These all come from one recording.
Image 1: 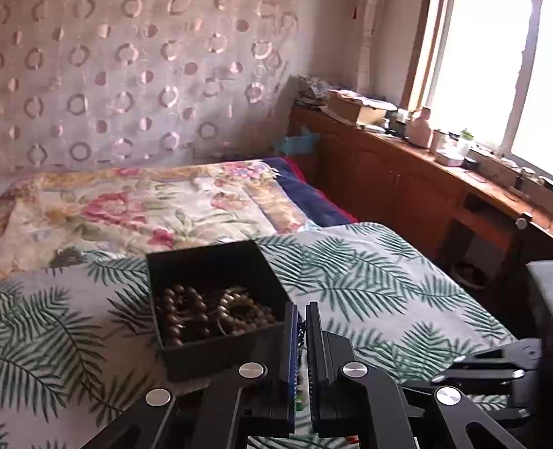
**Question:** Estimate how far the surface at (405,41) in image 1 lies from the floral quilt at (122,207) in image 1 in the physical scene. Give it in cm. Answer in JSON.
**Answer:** {"result_cm": 203.9}

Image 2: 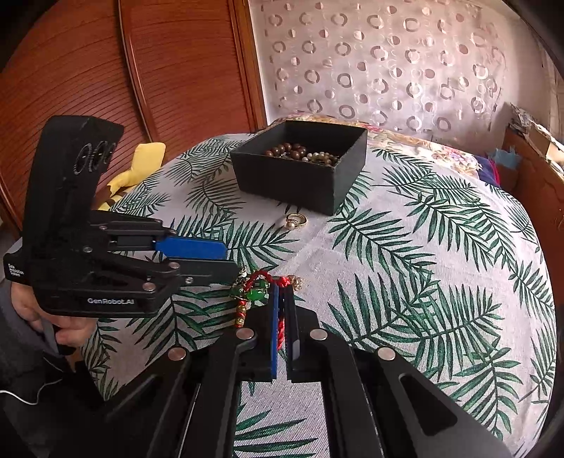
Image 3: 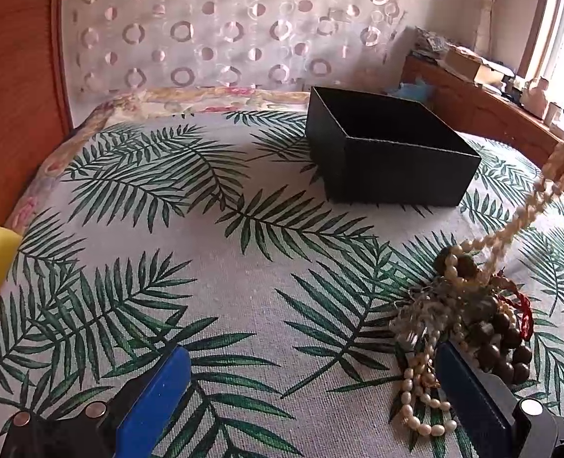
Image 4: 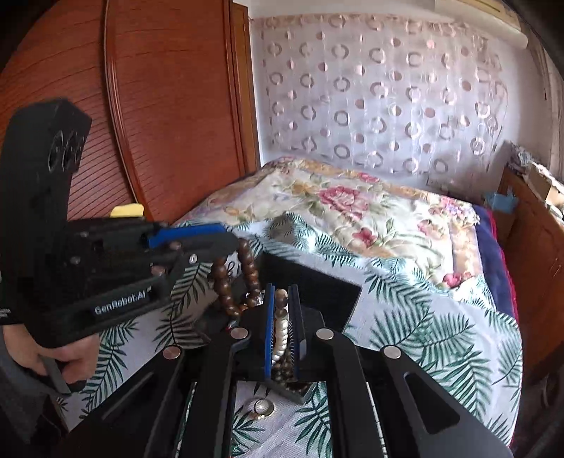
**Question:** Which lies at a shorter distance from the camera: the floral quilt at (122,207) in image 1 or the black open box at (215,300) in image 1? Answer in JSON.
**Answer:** {"result": "black open box"}

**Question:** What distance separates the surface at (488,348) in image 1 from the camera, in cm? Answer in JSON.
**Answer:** {"result_cm": 30.4}

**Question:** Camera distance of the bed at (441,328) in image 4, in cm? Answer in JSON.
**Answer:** {"result_cm": 20.8}

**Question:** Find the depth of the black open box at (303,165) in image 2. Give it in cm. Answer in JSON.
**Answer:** {"result_cm": 19.4}

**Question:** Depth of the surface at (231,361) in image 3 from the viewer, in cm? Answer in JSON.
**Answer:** {"result_cm": 13.7}

